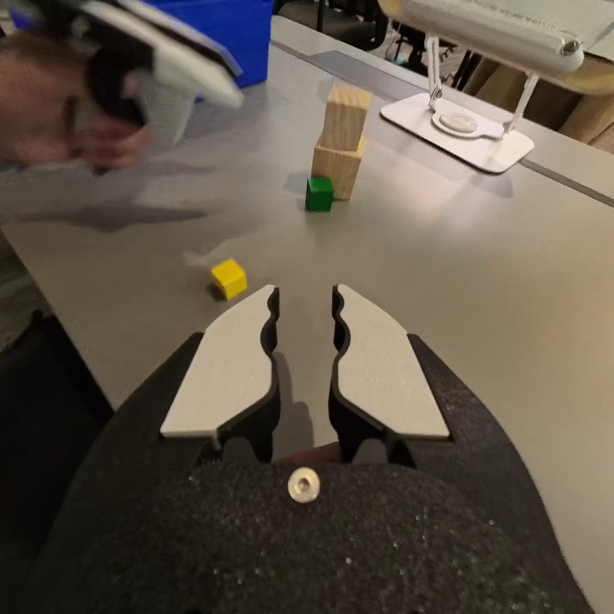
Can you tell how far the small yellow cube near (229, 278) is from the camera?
The small yellow cube near (229, 278) lies at roughly 20.7 cm from the camera.

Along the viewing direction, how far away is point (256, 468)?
The range from the camera to point (256, 468) is 5.2 cm.

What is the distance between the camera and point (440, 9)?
The distance between the camera and point (440, 9) comes out to 29.5 cm.

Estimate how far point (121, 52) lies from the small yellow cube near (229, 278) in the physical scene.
The small yellow cube near (229, 278) and point (121, 52) sit about 14.9 cm from each other.

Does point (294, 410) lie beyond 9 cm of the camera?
yes

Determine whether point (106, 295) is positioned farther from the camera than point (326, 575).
yes

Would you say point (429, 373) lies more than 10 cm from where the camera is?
no

